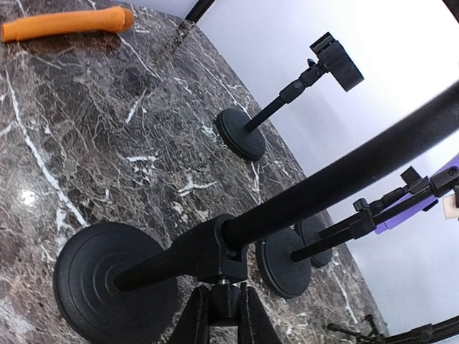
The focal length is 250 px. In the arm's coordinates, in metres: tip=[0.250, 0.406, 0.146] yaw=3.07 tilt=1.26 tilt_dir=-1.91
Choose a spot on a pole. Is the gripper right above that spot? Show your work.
Pole: at (432, 122)
Spot straight below the gripper: (128, 313)
Gap right in the image: about -0.012 m (as if seen from straight overhead; perspective puts the point's pixel right of the landing spot)
Gap up in the image: about 0.016 m
Image right, in the arm's axes = (cos(yaw), sin(yaw)) = (cos(3.07), sin(3.07)) = (-0.997, 0.072)
Image up, in the arm's axes = (-sin(yaw), cos(yaw)) = (-0.072, -0.997)
Move = gap right * image right + gap up * image up = -0.012 * (-0.997, 0.072) + 0.016 * (-0.072, -0.997) = (0.011, -0.017) m
Target = tip + move = (0.250, 0.406) + (0.011, -0.017) = (0.261, 0.389) m
Distance to move = sqrt(0.011^2 + (-0.017)^2) = 0.02025 m
Lined up (within 0.02 m)? 0.02025 >= 0.02, so no
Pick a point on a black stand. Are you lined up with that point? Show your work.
Black stand: at (239, 132)
Spot straight below the gripper: (128, 313)
Gap right in the image: about 0.125 m
Gap up in the image: about 0.300 m
Image right, in the arm's axes = (cos(yaw), sin(yaw)) = (cos(3.07), sin(3.07)) = (-0.997, 0.072)
Image up, in the arm's axes = (-sin(yaw), cos(yaw)) = (-0.072, -0.997)
Move = gap right * image right + gap up * image up = 0.125 * (-0.997, 0.072) + 0.300 * (-0.072, -0.997) = (-0.146, -0.290) m
Target = tip + move = (0.250, 0.406) + (-0.146, -0.290) = (0.104, 0.116) m
Distance to move = sqrt((-0.146)^2 + (-0.290)^2) = 0.325 m
Lined up (within 0.02 m)? 0.325 >= 0.02, so no
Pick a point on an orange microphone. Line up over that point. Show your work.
Orange microphone: at (115, 19)
Spot straight below the gripper: (128, 313)
Gap right in the image: about -0.154 m
Gap up in the image: about 0.385 m
Image right, in the arm's axes = (cos(yaw), sin(yaw)) = (cos(3.07), sin(3.07)) = (-0.997, 0.072)
Image up, in the arm's axes = (-sin(yaw), cos(yaw)) = (-0.072, -0.997)
Move = gap right * image right + gap up * image up = -0.154 * (-0.997, 0.072) + 0.385 * (-0.072, -0.997) = (0.126, -0.395) m
Target = tip + move = (0.250, 0.406) + (0.126, -0.395) = (0.376, 0.011) m
Distance to move = sqrt(0.126^2 + (-0.395)^2) = 0.415 m
Lined up before the move (within 0.02 m)? 0.415 >= 0.02, so no
